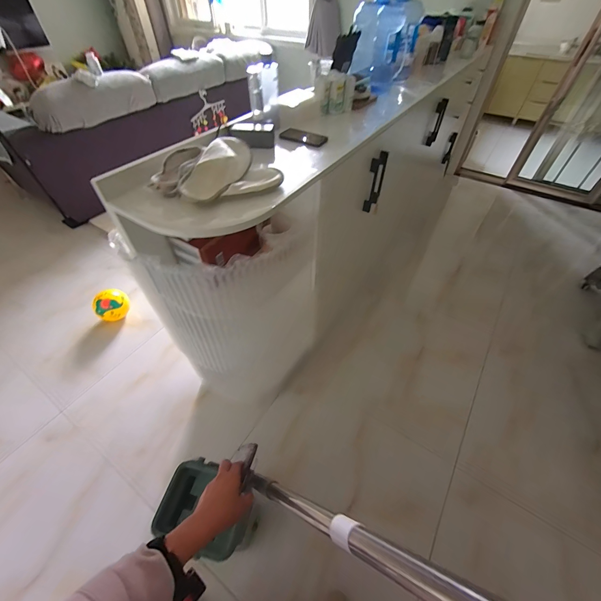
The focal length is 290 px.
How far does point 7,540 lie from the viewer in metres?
1.00

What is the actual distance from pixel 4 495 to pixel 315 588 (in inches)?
47.63

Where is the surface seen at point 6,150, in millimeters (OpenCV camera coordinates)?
(-1791, -918, 1756)

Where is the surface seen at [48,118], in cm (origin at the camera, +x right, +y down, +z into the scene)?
(-145.6, -105.5, 166.5)

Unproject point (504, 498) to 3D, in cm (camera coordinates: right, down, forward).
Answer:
(77.0, 74.9, 108.8)

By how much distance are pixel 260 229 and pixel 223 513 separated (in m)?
0.74

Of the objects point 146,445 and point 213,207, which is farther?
point 146,445

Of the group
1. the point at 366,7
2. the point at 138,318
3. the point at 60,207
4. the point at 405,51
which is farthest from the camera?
the point at 60,207

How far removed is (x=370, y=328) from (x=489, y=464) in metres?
0.88

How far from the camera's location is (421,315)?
1.77m

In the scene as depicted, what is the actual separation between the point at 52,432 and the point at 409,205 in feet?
8.64

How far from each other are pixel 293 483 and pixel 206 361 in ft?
2.03

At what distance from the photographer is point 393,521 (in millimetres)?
1024

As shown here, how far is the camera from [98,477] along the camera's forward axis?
111.8 cm

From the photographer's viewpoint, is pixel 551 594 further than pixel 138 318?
No

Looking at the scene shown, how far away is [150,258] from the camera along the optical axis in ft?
2.35

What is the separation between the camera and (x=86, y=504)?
1.06 meters

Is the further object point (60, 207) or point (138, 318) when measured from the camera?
point (60, 207)

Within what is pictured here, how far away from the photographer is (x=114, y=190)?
68.1cm

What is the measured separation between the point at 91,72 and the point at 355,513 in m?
2.75

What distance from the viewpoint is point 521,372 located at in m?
1.40

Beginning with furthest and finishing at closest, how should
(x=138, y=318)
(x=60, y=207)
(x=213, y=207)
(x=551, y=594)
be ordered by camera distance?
(x=60, y=207), (x=138, y=318), (x=551, y=594), (x=213, y=207)

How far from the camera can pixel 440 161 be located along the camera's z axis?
221.5 centimetres
